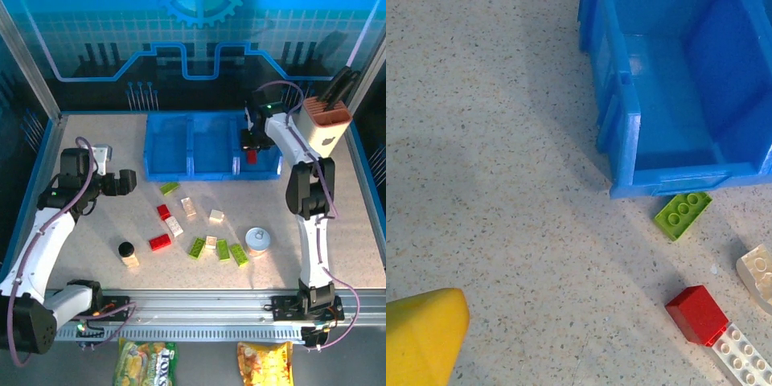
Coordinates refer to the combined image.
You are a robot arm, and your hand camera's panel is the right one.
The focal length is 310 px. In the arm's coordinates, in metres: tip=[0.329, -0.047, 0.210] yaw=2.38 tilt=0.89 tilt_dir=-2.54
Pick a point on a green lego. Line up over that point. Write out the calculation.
Green lego: at (683, 214)
Spot straight below the gripper: (565, 316)
Offset right in the picture ≈ 0.109 m
Offset up in the picture ≈ 0.097 m
Picture right, in the arm's axes = (cos(yaw), sin(yaw)) = (cos(2.38), sin(2.38)) = (-0.724, 0.690)
Picture up, in the arm's axes = (-sin(yaw), cos(yaw)) = (-0.690, -0.724)
Move = offset right * picture right + offset up * picture up = 0.109 * (-0.724, 0.690) + 0.097 * (-0.690, -0.724) = (-0.146, 0.005) m
New position = tip + move = (0.329, -0.047) + (-0.146, 0.005) = (0.183, -0.042) m
Distance to move = sqrt((-0.146)^2 + 0.005^2) = 0.146 m
Lined up to begin with (within 0.02 m)? 0.146 >= 0.02, so no
